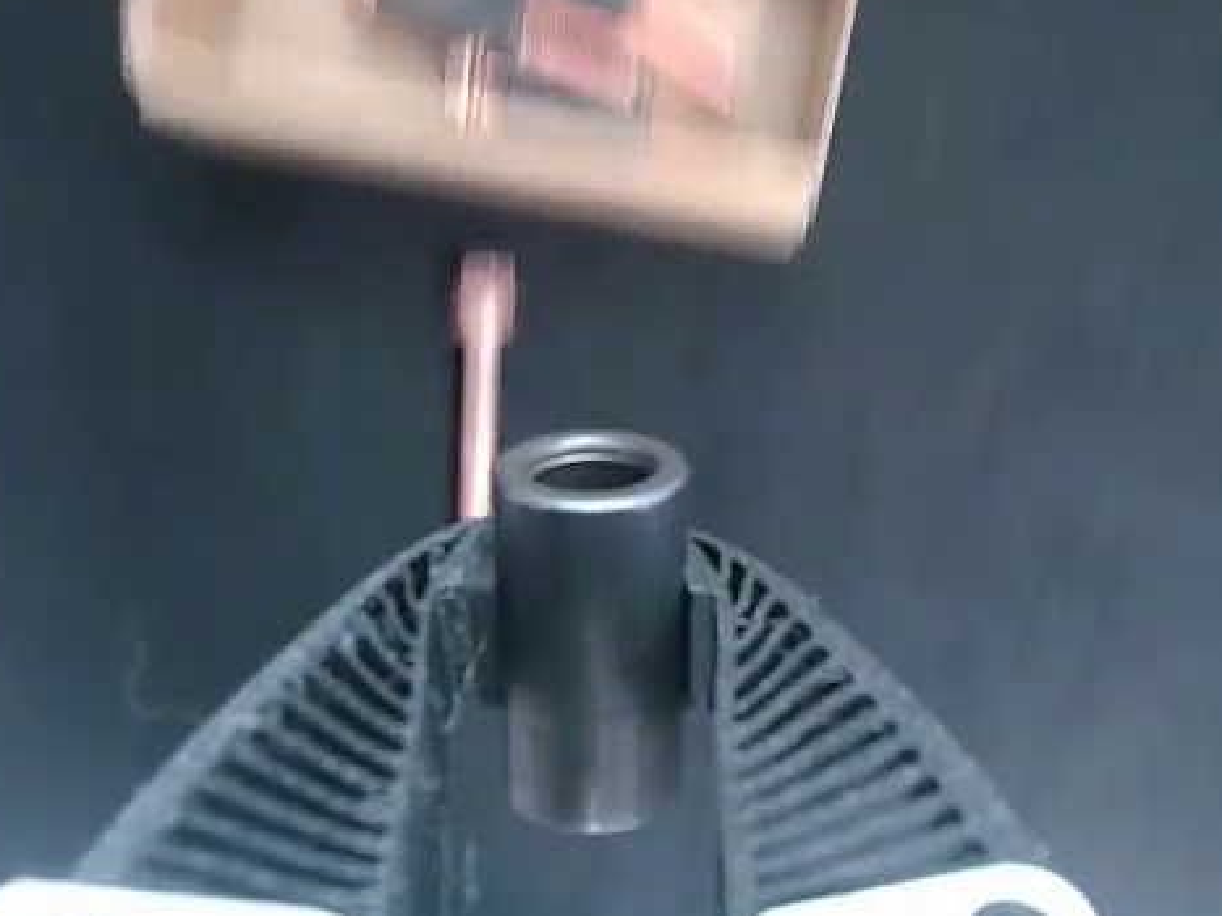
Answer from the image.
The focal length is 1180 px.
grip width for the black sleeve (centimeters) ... 2.0
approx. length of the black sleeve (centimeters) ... 4.2
